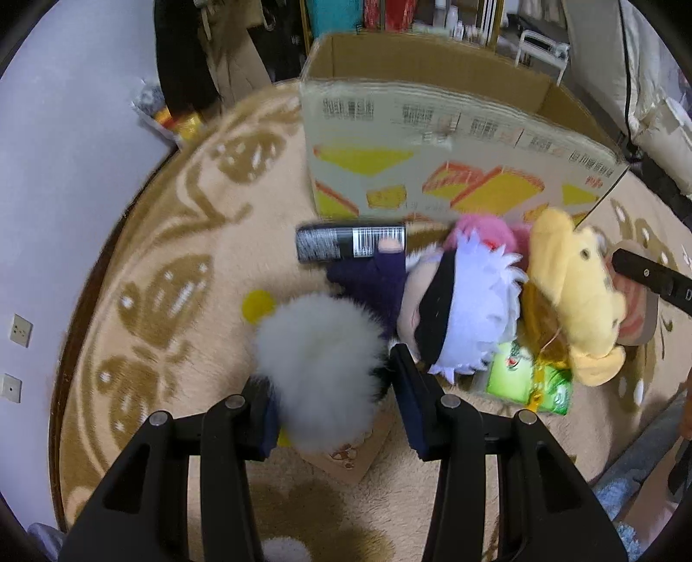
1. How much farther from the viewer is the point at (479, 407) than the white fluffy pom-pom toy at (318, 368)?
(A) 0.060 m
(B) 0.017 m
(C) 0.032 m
(A) 0.060 m
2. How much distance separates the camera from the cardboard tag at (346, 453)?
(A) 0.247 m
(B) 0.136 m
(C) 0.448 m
(B) 0.136 m
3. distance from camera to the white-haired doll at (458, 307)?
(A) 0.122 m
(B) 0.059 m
(A) 0.122 m
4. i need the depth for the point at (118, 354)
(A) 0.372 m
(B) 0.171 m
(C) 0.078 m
(B) 0.171 m
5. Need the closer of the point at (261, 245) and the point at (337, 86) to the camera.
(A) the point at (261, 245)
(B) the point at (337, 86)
(B) the point at (337, 86)
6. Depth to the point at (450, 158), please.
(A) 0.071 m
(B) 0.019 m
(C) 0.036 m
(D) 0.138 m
(D) 0.138 m
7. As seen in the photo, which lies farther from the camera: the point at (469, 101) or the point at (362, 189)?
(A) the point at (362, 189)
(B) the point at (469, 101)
(A) the point at (362, 189)
